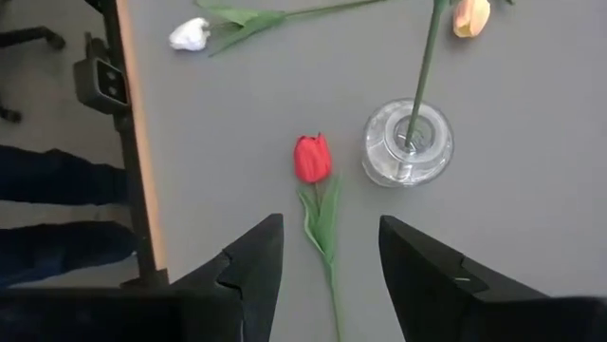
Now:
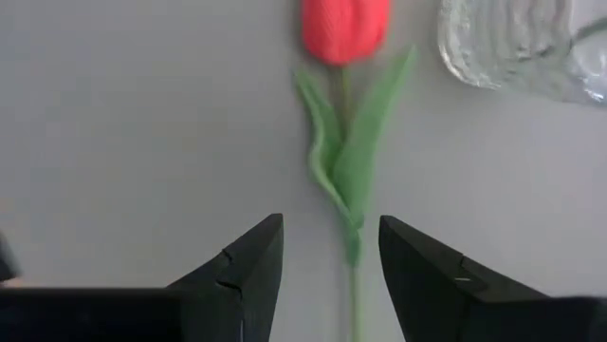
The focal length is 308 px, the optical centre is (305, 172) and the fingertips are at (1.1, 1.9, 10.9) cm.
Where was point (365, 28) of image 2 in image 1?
[321, 163]
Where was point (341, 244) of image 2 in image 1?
[323, 271]
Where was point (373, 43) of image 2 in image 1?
[325, 171]
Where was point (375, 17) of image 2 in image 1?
[324, 158]
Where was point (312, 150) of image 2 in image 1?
[304, 222]
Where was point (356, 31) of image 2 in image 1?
[315, 167]
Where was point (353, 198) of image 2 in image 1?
[326, 246]
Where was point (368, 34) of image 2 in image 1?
[321, 167]
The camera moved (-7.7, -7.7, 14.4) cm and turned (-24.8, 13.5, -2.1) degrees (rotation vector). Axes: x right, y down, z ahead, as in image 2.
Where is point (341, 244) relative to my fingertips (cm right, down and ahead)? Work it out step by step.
Match in image 1: (323, 271)
Lens distortion: small
With the camera's turn undone = (323, 271) rotated by (24.8, -13.5, 2.1) degrees = (248, 133)
Disparity in y = 133 - 244 = -111 px
Pixels from centre = 133 - 172 = -39 px
Depth = (focal length × move down - pixels from centre × move ahead) / disparity = (308 × (-7.7) - (-39) × 14.4) / (-111) = (-2371.6 - (-561.6)) / (-111) = -1810 / (-111) = 16.3 cm
Right of the camera = (x - centre x) × depth / focal length = (341 - 305) × 16.3 / 308 = 1.9 cm
Down from the camera = (y - centre y) × depth / focal length = (244 - 172) × 16.3 / 308 = 3.8 cm
From the fingertips = (right, down, depth) - fingertips = (1.9, 3.8, 16.3) - (1.1, 1.9, 10.9) = (0.8, 1.9, 5.4) cm
Is that point where the fingertips would close? no
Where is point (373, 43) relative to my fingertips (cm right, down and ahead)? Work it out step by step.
Match in image 1: (325, 171)
Lens distortion: small
With the camera's turn undone = (325, 171) rotated by (24.8, -13.5, 2.1) degrees = (252, 26)
Disparity in x = 252 - 373 = -121 px
Pixels from centre = 252 - 305 = -53 px
Depth = (focal length × move right - pixels from centre × move ahead) / disparity = (308 × (-7.7) - (-53) × 14.4) / (-121) = (-2371.6 - (-763.2)) / (-121) = -1608.4 / (-121) = 13.3 cm
Right of the camera = (x - centre x) × depth / focal length = (373 - 305) × 13.3 / 308 = 2.9 cm
Down from the camera = (y - centre y) × depth / focal length = (43 - 172) × 13.3 / 308 = -5.6 cm
From the fingertips = (right, down, depth) - fingertips = (2.9, -5.6, 13.3) - (1.1, 1.9, 10.9) = (1.8, -7.5, 2.4) cm
Is that point where the fingertips would close? no
